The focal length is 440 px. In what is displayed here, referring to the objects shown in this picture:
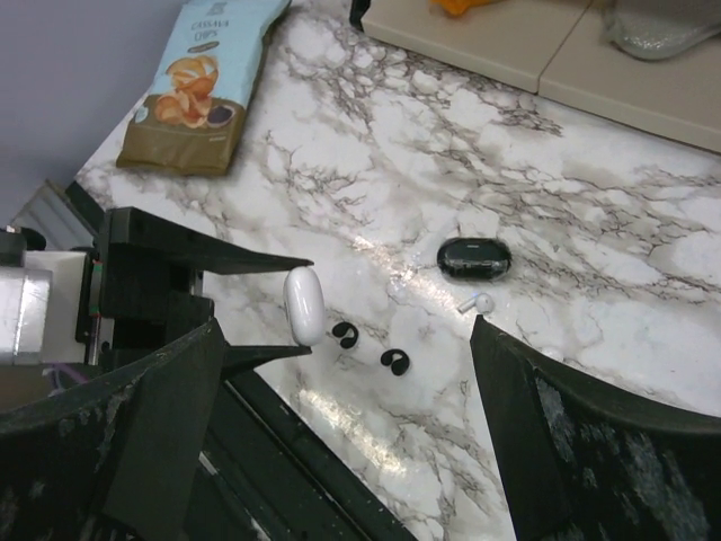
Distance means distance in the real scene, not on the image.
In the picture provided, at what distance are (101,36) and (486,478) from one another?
72.5 centimetres

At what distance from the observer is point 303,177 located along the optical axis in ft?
1.697

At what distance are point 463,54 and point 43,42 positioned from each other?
535mm

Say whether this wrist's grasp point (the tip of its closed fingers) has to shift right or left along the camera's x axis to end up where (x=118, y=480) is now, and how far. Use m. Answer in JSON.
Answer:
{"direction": "left", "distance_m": 0.042}

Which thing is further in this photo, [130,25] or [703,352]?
[130,25]

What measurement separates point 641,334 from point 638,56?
25.5 cm

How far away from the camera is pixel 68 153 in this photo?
26.01 inches

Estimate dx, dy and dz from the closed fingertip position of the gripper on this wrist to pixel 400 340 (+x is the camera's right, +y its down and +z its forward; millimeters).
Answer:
(41, 45, 273)

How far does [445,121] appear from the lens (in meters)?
0.480

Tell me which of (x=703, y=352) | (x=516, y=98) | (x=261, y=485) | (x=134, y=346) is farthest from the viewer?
(x=516, y=98)

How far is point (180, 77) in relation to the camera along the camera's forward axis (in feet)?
1.927

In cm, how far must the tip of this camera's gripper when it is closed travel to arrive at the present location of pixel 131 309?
16.1

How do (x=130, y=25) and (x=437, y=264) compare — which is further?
(x=130, y=25)

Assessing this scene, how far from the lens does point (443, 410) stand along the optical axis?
391 millimetres

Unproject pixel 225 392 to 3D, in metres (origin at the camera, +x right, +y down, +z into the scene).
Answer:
(-0.146, 0.127, 0.466)

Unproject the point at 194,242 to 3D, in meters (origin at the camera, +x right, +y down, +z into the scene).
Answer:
(-0.103, -0.018, 0.268)

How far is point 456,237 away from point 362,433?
0.680 feet

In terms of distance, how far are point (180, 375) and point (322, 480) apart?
1.106ft

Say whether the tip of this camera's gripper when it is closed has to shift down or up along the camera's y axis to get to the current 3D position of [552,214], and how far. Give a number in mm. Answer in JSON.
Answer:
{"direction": "up", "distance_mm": 74}

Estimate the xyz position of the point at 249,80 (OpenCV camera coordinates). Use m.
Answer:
(-0.143, -0.241, 0.552)

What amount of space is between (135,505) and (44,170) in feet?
2.419

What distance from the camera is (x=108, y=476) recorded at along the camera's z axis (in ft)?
0.271

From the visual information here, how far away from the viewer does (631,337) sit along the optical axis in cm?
36.2

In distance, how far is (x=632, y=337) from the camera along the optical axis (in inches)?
14.23

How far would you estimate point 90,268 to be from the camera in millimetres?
239

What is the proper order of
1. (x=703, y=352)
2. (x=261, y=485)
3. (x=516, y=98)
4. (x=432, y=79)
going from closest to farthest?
(x=703, y=352) → (x=261, y=485) → (x=516, y=98) → (x=432, y=79)

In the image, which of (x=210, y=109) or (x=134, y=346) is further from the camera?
(x=210, y=109)
